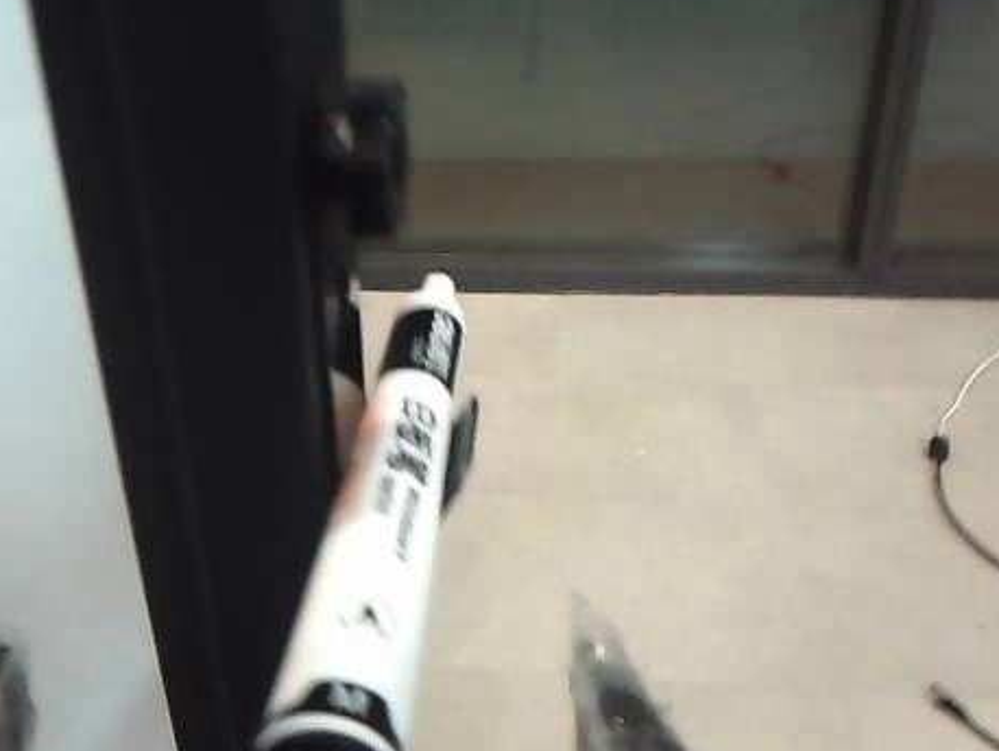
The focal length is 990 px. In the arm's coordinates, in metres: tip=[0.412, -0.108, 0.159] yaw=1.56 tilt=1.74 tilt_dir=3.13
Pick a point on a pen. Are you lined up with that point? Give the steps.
Pen: pixel (376, 553)
Going straight down, the gripper lands at: (304, 740)
Gap right in the picture ≈ 0.006 m
Gap up in the picture ≈ 0.028 m
Picture right, in the arm's axes = (cos(yaw), sin(yaw)) = (cos(1.56), sin(1.56)) = (0.011, 1.000)
Picture up, in the arm's axes = (-sin(yaw), cos(yaw)) = (-1.000, 0.011)
Move = gap right × picture right + gap up × picture up = 0.006 × (0.011, 1.000) + 0.028 × (-1.000, 0.011) = (-0.028, 0.006) m
New position = tip + move = (0.412, -0.108) + (-0.028, 0.006) = (0.384, -0.102) m
Length of the move = √((-0.028)² + 0.006²) = 0.029 m
Lined up (within 0.02 m)? 0.029 ≥ 0.02, so no
